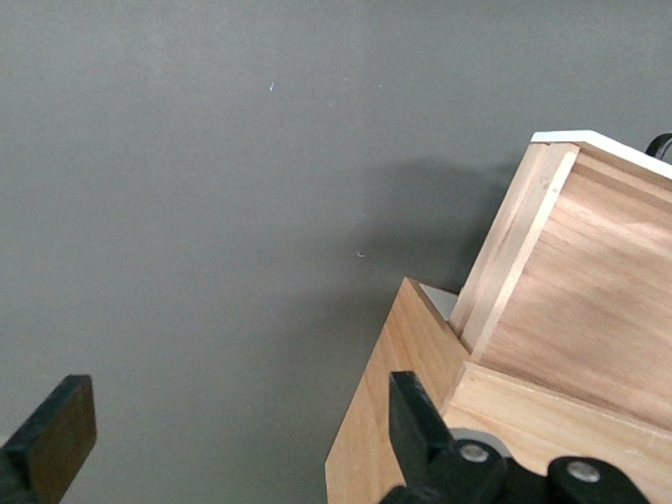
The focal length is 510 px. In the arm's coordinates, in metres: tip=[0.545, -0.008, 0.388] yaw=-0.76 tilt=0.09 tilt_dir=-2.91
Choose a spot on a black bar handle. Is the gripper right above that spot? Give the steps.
Black bar handle: pixel (666, 140)
Going straight down, the gripper lands at: (285, 211)
Error right in the image ≈ 0.302 m
Error up in the image ≈ 0.074 m
Image right, in the arm's axes = (cos(yaw), sin(yaw)) = (cos(-0.76), sin(-0.76)) = (0.725, -0.689)
Image up, in the arm's axes = (-sin(yaw), cos(yaw)) = (0.689, 0.725)
Move = error right × image right + error up × image up = 0.302 × (0.725, -0.689) + 0.074 × (0.689, 0.725) = (0.270, -0.154) m
New position = tip + move = (0.545, -0.008) + (0.270, -0.154) = (0.815, -0.162) m
Distance to move = √(0.270² + (-0.154)²) = 0.311 m
Lined up (within 0.02 m)? 0.311 ≥ 0.02, so no
